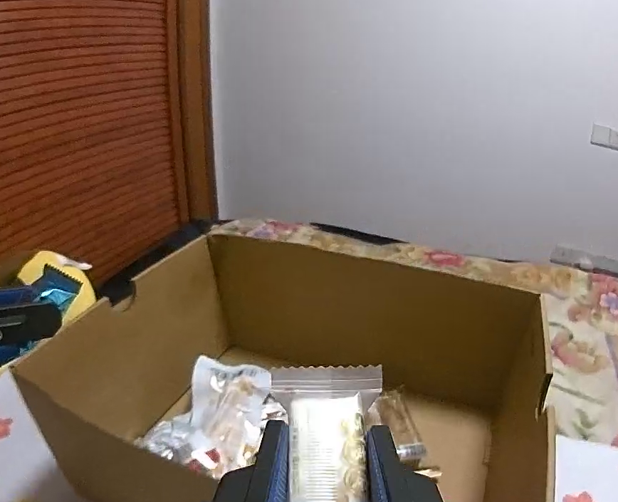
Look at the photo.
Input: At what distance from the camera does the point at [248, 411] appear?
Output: 12.6 inches
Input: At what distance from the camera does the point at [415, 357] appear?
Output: 14.4 inches
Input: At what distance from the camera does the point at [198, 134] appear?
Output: 86.2 inches
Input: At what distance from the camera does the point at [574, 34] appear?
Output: 58.3 inches
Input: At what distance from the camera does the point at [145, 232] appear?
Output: 46.6 inches
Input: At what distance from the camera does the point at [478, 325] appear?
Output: 13.1 inches
